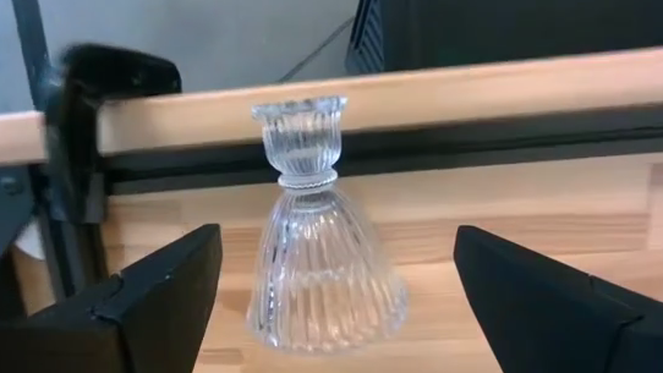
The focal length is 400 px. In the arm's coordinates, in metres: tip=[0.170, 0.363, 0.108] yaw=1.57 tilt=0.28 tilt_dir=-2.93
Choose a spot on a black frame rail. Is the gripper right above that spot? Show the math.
Black frame rail: pixel (399, 146)
Going straight down, the gripper lands at: (337, 202)
Error right in the picture ≈ 0.029 m
Error up in the picture ≈ 0.026 m
Picture right, in the arm's axes = (cos(yaw), sin(yaw)) = (cos(1.57), sin(1.57)) = (0.001, 1.000)
Picture up, in the arm's axes = (-sin(yaw), cos(yaw)) = (-1.000, 0.001)
Move = error right × picture right + error up × picture up = 0.029 × (0.001, 1.000) + 0.026 × (-1.000, 0.001) = (-0.026, 0.029) m
Goal = tip + move = (0.170, 0.363) + (-0.026, 0.029) = (0.144, 0.392) m
Distance to move = √((-0.026)² + 0.029²) = 0.039 m
Lined up (within 0.02 m)? 0.039 ≥ 0.02, so no
